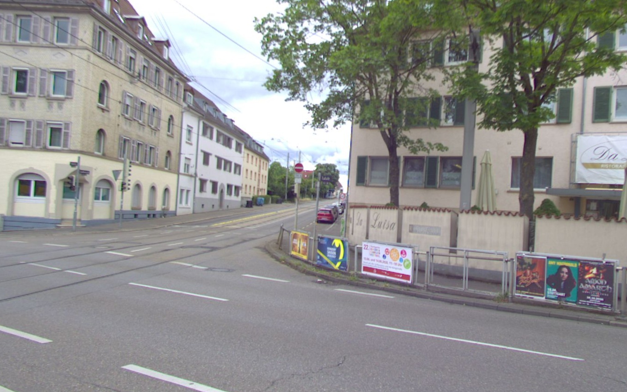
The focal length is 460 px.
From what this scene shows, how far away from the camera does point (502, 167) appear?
20.4 m

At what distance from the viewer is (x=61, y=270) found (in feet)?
40.3

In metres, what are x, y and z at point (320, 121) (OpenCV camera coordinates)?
(0.34, -3.10, 19.73)

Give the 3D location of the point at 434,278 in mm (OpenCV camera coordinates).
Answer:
(3424, 2272, 12803)

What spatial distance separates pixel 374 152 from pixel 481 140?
17.9 ft

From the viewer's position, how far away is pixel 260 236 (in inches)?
1139

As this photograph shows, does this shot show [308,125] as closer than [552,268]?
No

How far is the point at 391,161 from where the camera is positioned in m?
23.3

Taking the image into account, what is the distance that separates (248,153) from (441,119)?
6061cm

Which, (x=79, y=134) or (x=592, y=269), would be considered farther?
(x=79, y=134)

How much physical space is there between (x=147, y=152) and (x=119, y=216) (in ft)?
19.7

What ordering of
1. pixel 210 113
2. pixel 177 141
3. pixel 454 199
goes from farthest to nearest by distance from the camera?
pixel 210 113
pixel 177 141
pixel 454 199

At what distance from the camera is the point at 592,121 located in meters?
18.7

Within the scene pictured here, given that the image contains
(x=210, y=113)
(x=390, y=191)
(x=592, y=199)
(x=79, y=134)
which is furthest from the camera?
(x=210, y=113)

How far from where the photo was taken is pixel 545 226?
10848mm

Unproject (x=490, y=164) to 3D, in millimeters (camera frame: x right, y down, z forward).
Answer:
(6745, -1169, 17135)

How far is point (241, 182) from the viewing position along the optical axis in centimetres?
6514

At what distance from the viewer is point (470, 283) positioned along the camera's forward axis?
39.5ft

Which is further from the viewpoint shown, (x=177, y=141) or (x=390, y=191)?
(x=177, y=141)

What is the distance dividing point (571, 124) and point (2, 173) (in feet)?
104

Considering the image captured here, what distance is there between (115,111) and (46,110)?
14.0 feet

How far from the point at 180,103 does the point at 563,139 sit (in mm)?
33775

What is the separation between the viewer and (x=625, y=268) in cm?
804
